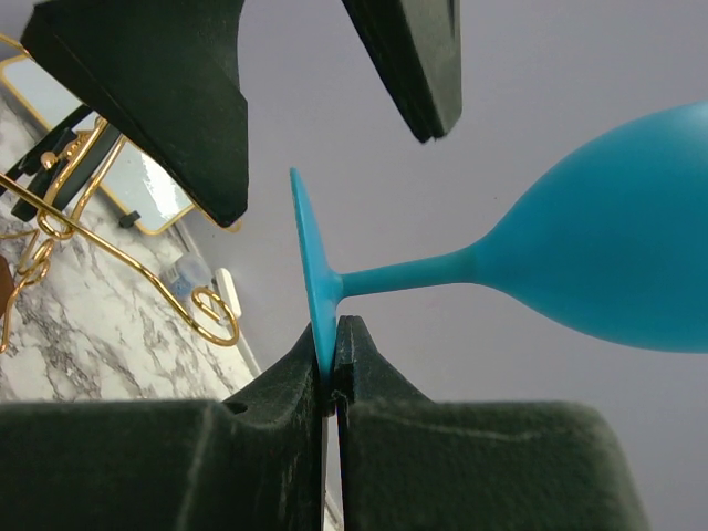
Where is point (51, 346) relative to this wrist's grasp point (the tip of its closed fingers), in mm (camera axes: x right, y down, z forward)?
(-321, 67, 313)

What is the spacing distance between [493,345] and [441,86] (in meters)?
0.640

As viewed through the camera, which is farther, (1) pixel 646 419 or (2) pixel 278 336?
(2) pixel 278 336

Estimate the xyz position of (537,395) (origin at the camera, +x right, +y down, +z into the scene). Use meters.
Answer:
(0.275, 0.194, 0.659)

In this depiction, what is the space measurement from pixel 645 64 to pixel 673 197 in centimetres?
62.6

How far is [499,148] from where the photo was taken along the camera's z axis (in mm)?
659

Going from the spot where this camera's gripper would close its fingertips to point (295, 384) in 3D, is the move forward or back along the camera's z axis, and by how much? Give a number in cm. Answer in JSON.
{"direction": "back", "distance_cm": 6.3}

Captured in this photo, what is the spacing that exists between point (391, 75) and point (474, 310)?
63.4 centimetres

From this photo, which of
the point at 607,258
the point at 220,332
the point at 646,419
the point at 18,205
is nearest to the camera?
the point at 607,258

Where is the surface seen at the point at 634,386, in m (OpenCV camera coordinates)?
(0.401, 0.171, 0.620)

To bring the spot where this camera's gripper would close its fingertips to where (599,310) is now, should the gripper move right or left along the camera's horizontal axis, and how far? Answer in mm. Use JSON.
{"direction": "right", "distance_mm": 76}

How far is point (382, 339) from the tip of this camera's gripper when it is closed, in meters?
0.587

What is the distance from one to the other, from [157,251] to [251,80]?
0.348 meters

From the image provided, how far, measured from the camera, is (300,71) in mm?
754

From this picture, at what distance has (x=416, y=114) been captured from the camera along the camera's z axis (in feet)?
0.280

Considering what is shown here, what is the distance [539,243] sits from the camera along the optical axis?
124 mm

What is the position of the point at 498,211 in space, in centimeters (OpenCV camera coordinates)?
(21.8, -8.5, 66.6)

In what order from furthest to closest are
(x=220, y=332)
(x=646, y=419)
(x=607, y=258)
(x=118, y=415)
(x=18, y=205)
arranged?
1. (x=220, y=332)
2. (x=646, y=419)
3. (x=18, y=205)
4. (x=607, y=258)
5. (x=118, y=415)

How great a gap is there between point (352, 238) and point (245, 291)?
22.6 cm

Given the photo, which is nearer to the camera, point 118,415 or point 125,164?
point 118,415

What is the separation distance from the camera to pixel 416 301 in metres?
0.708

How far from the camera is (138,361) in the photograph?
0.551 metres

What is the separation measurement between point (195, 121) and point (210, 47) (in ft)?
0.086

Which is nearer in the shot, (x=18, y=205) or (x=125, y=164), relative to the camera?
(x=18, y=205)

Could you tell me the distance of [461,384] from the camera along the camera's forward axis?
69.0 cm

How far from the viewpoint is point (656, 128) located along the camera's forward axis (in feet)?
0.378

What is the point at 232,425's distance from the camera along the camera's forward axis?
0.035 meters
